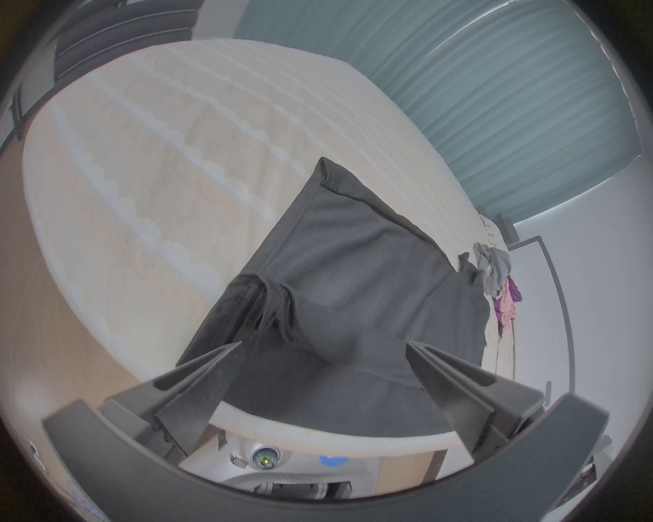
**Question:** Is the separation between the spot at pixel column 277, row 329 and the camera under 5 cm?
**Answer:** No.

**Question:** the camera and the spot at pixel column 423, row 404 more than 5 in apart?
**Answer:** Yes.

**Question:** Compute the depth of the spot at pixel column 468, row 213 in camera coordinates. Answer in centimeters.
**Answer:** 76.0 cm.

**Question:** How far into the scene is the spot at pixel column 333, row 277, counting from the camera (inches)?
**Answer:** 6.4 in.

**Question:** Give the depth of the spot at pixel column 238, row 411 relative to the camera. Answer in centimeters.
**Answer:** 9.5 cm.

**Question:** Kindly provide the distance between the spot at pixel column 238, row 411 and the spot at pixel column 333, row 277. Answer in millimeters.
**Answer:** 136 mm.

